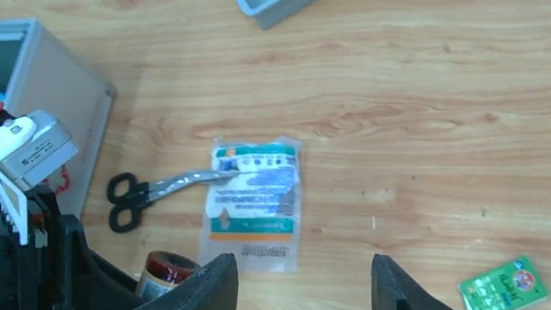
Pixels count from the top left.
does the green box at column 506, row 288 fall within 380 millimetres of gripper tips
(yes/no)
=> yes
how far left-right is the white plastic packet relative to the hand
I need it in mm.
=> left by 60 millimetres
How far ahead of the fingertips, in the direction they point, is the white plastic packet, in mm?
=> 202 millimetres
